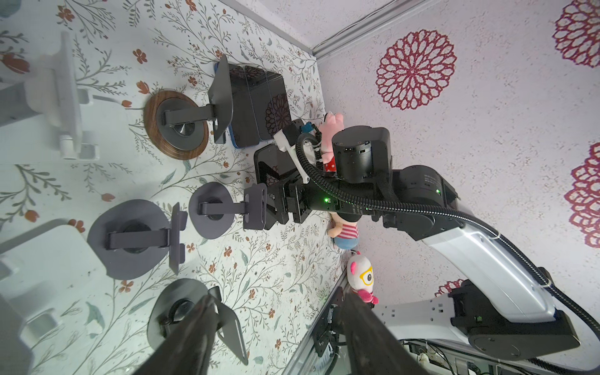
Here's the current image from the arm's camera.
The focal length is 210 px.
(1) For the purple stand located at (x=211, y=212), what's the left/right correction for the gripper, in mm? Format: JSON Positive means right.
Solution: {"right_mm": -103}
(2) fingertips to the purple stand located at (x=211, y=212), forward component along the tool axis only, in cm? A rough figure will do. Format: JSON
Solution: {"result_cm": 20}
